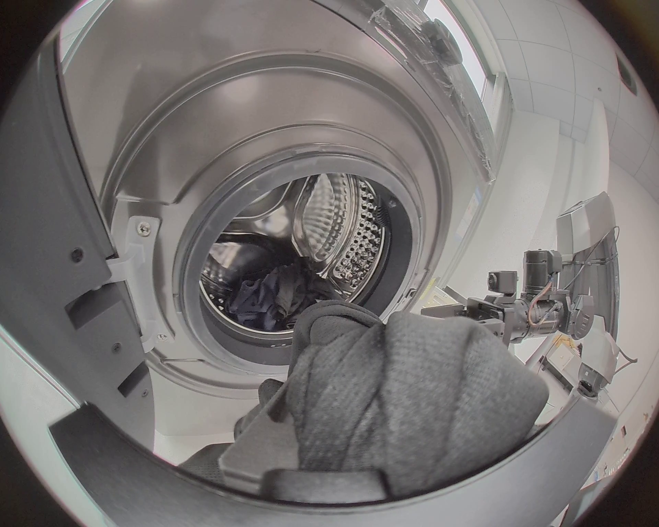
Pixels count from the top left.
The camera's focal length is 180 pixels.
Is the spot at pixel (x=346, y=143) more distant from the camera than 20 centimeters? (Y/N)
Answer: N
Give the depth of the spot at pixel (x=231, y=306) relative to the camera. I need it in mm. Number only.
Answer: 372
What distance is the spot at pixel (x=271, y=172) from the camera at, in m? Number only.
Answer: 0.11
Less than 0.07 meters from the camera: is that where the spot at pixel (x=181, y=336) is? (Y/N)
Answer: N
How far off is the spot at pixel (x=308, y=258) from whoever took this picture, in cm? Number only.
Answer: 44
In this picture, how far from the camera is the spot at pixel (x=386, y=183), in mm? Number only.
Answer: 160
